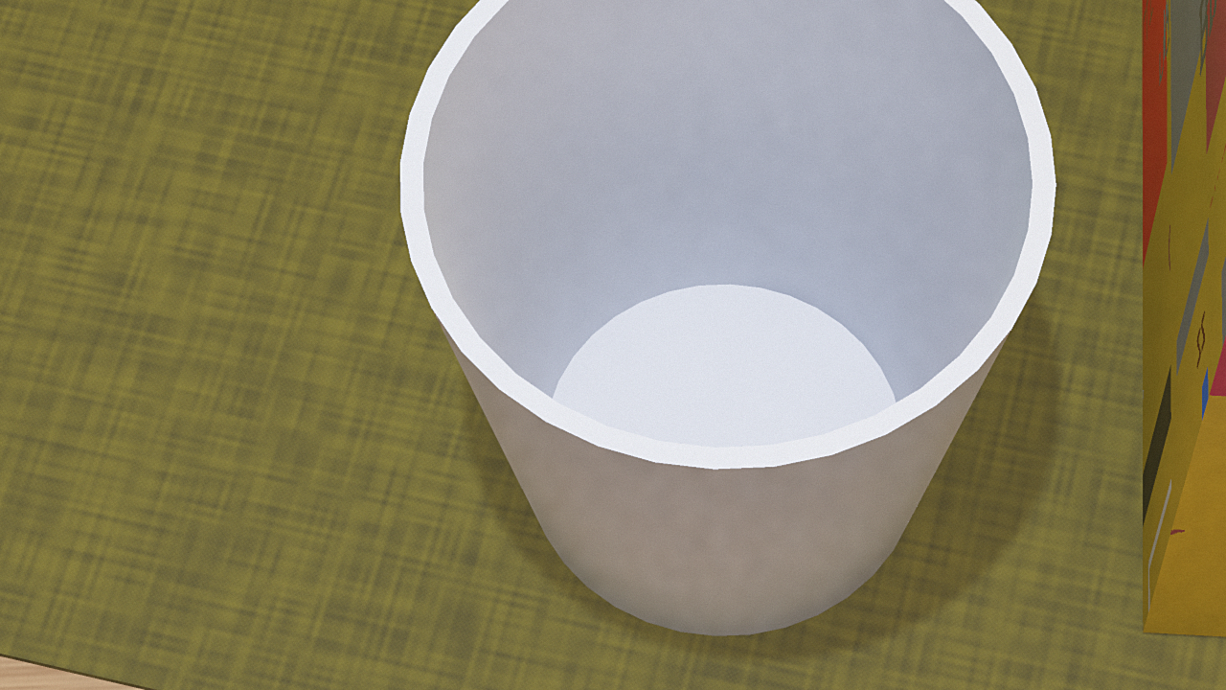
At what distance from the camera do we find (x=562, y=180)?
512 mm

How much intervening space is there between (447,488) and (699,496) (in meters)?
0.087

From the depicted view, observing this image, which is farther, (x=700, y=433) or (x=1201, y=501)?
(x=700, y=433)

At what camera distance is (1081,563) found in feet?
1.731

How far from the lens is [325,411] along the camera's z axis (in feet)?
1.779

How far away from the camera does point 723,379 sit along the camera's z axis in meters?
0.539

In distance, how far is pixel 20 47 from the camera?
22.60 inches

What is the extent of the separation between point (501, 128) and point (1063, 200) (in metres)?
0.108

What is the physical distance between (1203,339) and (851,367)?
8.7cm

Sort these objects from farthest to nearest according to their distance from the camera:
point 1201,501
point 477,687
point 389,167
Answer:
1. point 389,167
2. point 477,687
3. point 1201,501

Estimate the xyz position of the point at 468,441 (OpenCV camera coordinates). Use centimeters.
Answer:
(-2.2, 1.5, 53.9)

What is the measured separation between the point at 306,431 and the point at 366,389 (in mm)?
11

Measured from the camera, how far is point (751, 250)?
1.768 feet

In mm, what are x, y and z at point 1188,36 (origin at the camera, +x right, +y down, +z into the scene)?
(81, -43, 500)

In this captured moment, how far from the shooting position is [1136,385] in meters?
0.541

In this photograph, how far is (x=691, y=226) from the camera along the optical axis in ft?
1.754

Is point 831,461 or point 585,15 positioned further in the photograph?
point 585,15
